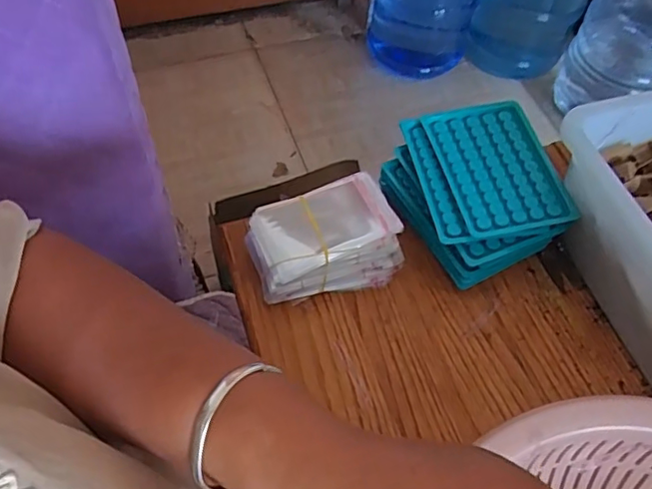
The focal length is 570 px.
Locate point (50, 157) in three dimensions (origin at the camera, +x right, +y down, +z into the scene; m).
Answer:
(-0.204, -0.065, 0.421)

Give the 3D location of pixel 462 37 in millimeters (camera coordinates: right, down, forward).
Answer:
(310, -470, 1296)

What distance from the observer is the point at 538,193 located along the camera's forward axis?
47.1 centimetres

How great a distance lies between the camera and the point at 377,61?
137.5 cm

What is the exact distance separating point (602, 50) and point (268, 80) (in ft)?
2.422

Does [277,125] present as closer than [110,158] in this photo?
No

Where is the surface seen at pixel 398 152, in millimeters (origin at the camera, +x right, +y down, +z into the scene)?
(64, -81, 503)

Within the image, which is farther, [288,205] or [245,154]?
[245,154]

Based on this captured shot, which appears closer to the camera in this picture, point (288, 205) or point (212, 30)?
point (288, 205)

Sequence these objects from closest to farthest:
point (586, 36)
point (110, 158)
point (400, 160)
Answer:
1. point (110, 158)
2. point (400, 160)
3. point (586, 36)

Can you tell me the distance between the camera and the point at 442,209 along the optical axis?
46.7 centimetres

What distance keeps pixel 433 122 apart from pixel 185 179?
81.4 cm

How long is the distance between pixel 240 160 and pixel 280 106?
0.171 meters

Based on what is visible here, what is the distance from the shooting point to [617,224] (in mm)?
431

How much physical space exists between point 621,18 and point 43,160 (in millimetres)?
1175

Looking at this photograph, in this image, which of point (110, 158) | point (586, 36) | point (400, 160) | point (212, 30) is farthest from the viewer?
point (212, 30)

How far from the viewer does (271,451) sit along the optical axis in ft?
0.662

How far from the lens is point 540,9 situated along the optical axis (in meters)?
1.190

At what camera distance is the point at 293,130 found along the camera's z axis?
1.303 m

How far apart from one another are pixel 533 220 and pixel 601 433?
18.6 centimetres

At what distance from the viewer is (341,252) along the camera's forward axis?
0.440 metres

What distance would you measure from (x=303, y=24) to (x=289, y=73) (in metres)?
0.167

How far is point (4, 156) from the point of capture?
408 millimetres
